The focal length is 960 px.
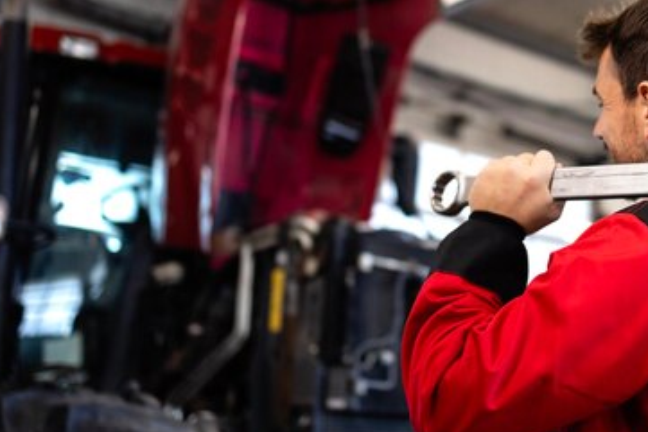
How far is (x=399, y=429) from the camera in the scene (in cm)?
309

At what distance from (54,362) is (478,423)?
8.14 ft

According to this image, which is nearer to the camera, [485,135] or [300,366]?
[300,366]

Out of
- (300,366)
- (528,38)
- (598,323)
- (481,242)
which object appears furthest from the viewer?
(528,38)

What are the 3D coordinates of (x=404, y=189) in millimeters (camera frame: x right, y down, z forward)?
(304, -101, 3600)

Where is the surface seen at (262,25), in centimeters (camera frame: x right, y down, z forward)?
(-22, -68, 347)

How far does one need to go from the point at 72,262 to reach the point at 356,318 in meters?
1.03

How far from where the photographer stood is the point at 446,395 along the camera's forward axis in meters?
1.14

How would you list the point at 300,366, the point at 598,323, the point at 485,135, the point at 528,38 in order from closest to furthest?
1. the point at 598,323
2. the point at 300,366
3. the point at 528,38
4. the point at 485,135

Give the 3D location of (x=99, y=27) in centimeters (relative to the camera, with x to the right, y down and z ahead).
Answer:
(-171, -145, 753)

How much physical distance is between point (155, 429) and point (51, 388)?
72 centimetres

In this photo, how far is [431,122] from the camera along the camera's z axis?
1027cm

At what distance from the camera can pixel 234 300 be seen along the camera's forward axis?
3.58m

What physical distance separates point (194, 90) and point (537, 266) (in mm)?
1857

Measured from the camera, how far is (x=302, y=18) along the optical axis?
3569 millimetres

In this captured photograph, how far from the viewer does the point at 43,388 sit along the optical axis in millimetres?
2827

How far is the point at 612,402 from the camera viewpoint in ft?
3.59

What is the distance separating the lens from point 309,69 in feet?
11.8

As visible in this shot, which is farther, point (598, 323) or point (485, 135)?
point (485, 135)

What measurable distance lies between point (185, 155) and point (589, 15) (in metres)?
1.99

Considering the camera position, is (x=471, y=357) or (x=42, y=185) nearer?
(x=471, y=357)

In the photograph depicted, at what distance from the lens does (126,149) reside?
3.54 metres

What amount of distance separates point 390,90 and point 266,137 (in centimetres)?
52
